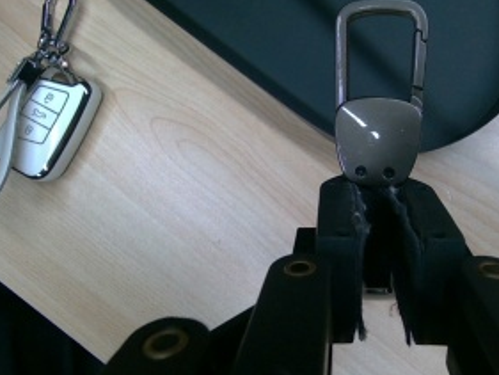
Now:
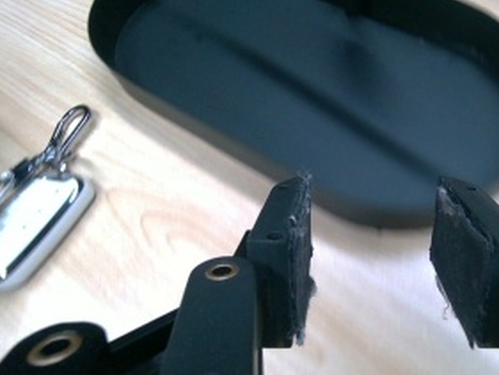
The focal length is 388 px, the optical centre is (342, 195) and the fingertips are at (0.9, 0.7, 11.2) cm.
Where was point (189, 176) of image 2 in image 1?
[189, 81]
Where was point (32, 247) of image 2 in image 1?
[62, 147]
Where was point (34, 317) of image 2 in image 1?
[78, 202]
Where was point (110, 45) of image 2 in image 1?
out of view
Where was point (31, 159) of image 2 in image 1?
[32, 57]
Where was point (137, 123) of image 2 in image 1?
[127, 11]
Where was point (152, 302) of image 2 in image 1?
[172, 197]
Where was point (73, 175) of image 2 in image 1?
[77, 74]
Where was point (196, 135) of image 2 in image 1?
[191, 34]
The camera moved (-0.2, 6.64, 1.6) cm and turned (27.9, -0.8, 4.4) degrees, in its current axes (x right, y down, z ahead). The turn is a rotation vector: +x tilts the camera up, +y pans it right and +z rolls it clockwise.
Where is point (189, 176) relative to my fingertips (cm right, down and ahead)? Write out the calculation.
In image 1: (189, 81)
Lens distortion: small
Corrected for the turn = (189, 81) rotated by (-27.9, 0.8, -4.4) degrees = (197, 286)
Shift in y = 286 - 176 = 110 px
Pixels from centre = 286 - 195 = 91 px
Depth = (focal length * move down - pixels from centre * move ahead) / shift = (388 * 6.64 - 91 * 1.6) / 110 = (2576.32 - 145.6) / 110 = 2430.72 / 110 = 22.1 cm
Right of the camera = (x - centre x) * depth / focal length = (189 - 342) * 22.1 / 388 = -8.7 cm
Down from the camera = (y - centre y) * depth / focal length = (176 - 195) * 22.1 / 388 = -1.1 cm
From the fingertips = (right, down, depth) - fingertips = (-8.7, -1.1, 22.1) - (0.9, 0.7, 11.2) = (-9.6, -1.8, 10.9) cm
Between the fingers? no
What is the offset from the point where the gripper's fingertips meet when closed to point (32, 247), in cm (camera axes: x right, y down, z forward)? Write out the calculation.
In image 1: (62, 147)
Lens distortion: small
Corrected for the turn = (62, 147) rotated by (-27.9, 0.8, -4.4) degrees = (54, 366)
Shift in y = 366 - 247 = 119 px
Pixels from centre = 366 - 195 = 171 px
Depth = (focal length * move down - pixels from centre * move ahead) / shift = (388 * 6.64 - 171 * 1.6) / 119 = (2576.32 - 273.6) / 119 = 2302.72 / 119 = 19.4 cm
Right of the camera ~ -15.7 cm
Down from the camera ~ 2.7 cm
From the fingertips = (right, down, depth) - fingertips = (-15.7, 2.7, 19.4) - (0.9, 0.7, 11.2) = (-16.6, 2.0, 8.2) cm
Between the fingers? no
